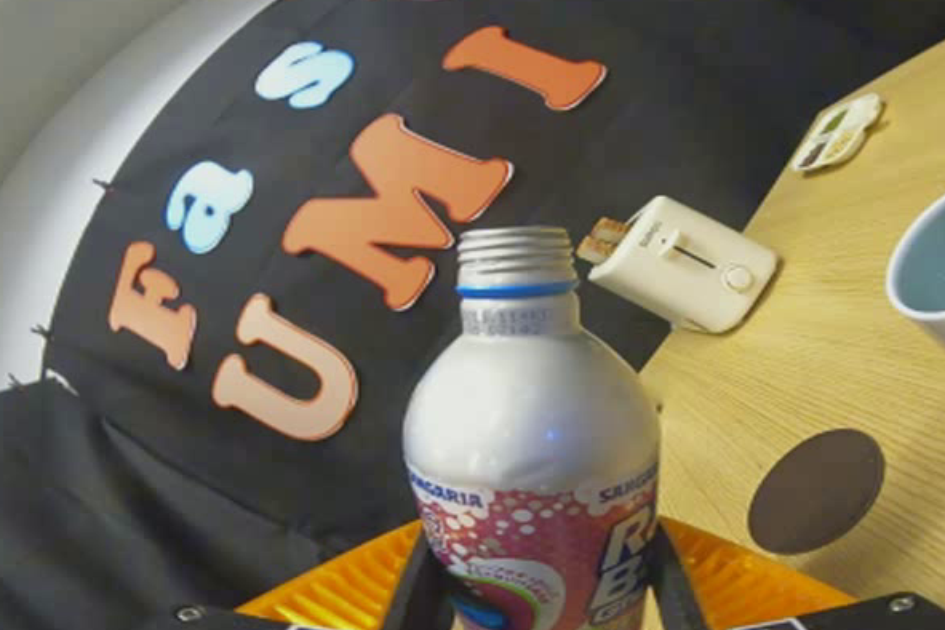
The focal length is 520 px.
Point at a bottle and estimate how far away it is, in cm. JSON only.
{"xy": [533, 414], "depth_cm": 10.1}
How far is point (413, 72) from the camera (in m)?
0.692
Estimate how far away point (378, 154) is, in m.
0.720
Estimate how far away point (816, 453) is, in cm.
25.7
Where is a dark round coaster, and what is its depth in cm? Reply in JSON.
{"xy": [824, 470], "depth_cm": 24.1}
